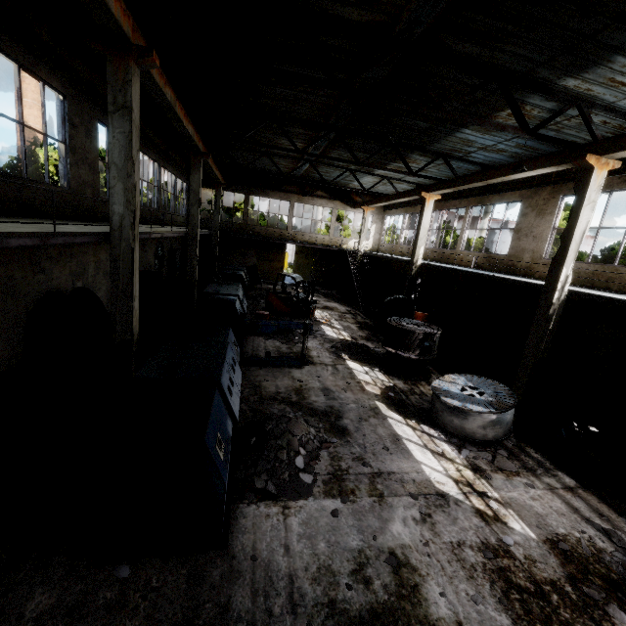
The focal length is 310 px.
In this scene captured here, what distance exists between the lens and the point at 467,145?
14.3 meters

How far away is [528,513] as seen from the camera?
5.99 metres

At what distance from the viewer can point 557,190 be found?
13195 mm

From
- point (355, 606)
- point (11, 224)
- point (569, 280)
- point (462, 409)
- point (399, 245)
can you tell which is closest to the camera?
point (355, 606)

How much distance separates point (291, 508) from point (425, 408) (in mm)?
5633

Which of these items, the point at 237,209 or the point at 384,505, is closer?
the point at 384,505

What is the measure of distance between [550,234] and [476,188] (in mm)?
5906

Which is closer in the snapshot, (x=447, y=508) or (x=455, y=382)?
(x=447, y=508)

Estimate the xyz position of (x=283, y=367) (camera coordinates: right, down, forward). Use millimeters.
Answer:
(-1054, 1917, 11055)

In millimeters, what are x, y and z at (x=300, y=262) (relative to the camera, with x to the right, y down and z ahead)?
(-1256, -5175, 32156)

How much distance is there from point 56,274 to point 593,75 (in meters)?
16.0

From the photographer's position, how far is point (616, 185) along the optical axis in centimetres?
1102

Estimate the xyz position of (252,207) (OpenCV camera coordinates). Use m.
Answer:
(-9.86, -17.24, 51.31)

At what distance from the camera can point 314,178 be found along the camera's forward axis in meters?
27.6

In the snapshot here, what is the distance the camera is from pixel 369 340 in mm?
15500

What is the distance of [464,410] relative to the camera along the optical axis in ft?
25.7

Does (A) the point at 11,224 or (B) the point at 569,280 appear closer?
(A) the point at 11,224

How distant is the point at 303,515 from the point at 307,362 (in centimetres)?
609

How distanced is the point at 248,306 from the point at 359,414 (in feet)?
39.8

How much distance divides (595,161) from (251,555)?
41.0 ft

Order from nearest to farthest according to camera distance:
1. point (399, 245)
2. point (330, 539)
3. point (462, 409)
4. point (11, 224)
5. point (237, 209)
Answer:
point (330, 539)
point (11, 224)
point (462, 409)
point (399, 245)
point (237, 209)

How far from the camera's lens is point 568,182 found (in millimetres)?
12641

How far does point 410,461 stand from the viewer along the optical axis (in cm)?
701
